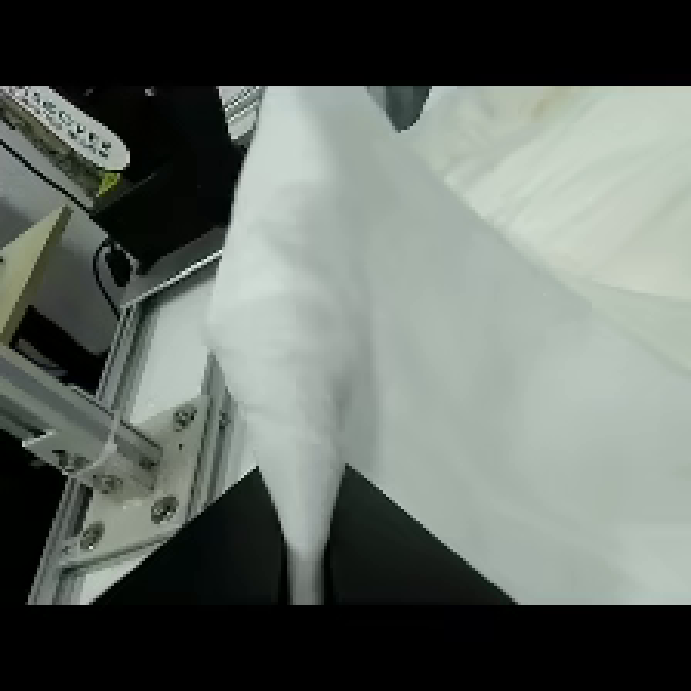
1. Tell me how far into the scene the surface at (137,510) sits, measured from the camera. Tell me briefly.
Approximately 0.466m.
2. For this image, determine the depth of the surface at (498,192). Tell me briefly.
0.344m.
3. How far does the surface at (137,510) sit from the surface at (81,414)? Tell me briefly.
Straight line: 0.074m.
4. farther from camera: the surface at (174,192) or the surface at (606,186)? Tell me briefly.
Farther: the surface at (174,192)
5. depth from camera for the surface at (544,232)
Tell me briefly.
Roughly 0.322m from the viewpoint.
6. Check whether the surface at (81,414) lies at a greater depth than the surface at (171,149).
nope
